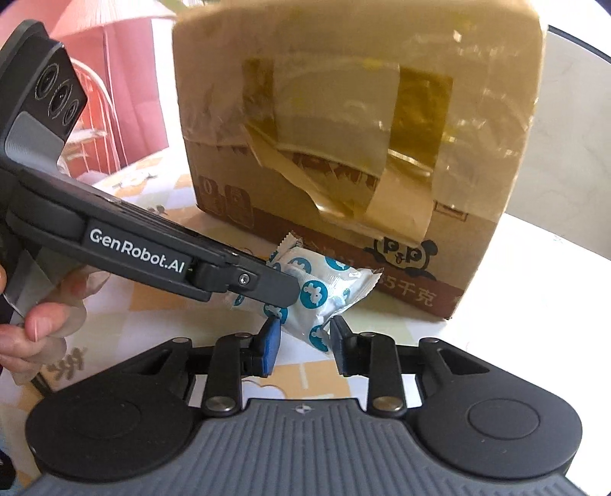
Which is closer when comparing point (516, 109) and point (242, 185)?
point (516, 109)

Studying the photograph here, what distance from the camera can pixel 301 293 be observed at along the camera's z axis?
0.484 feet

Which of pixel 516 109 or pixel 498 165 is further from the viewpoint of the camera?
pixel 498 165

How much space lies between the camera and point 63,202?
0.069 m

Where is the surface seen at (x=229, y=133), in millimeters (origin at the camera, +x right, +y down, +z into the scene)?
(-62, -98, 214)

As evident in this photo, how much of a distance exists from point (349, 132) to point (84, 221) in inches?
5.67

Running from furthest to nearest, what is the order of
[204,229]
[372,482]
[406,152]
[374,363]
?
[204,229] > [406,152] > [374,363] > [372,482]

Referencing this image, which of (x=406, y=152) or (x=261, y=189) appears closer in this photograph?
(x=406, y=152)

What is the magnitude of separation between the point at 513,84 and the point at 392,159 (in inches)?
3.25

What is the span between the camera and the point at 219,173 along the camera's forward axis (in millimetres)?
255

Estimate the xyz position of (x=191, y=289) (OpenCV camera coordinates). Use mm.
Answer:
(-46, 15, 110)

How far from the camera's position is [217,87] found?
0.191m

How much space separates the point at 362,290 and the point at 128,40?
0.619 meters

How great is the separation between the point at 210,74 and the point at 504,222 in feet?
1.212

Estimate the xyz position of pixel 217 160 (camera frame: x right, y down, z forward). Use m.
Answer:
(-0.081, -0.086, 0.246)

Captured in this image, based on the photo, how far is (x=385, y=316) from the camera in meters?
0.204

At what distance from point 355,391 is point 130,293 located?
20.6 cm

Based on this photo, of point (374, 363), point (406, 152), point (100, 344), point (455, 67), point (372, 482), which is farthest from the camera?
point (100, 344)

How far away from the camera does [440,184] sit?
0.144m

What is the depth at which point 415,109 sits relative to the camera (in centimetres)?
12.7

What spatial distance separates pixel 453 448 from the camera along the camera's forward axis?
0.040m

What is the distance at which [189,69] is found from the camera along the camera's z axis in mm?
196

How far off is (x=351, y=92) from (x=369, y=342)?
0.130 metres
